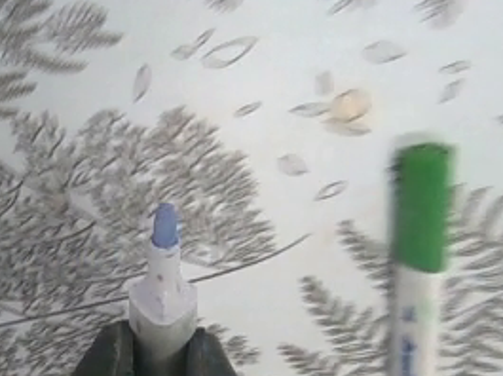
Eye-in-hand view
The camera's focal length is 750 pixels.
**Question:** Looking at this picture, how long is the green cap in centimeters?
**Answer:** Looks like 3.2 centimetres.

**Question:** Hey, how wide's the green cap in centimeters?
**Answer:** The green cap: about 1.2 centimetres.

**Question:** Which one's further back, the green cap or the slim white pen at (x=164, y=306)?
**Answer:** The green cap is the more distant one.

**Question:** Please compute the straight-line distance between the green cap at (x=424, y=164) and the slim white pen at (x=164, y=306). Report lengths in centimeters.
**Answer:** Looks like 8.1 centimetres.

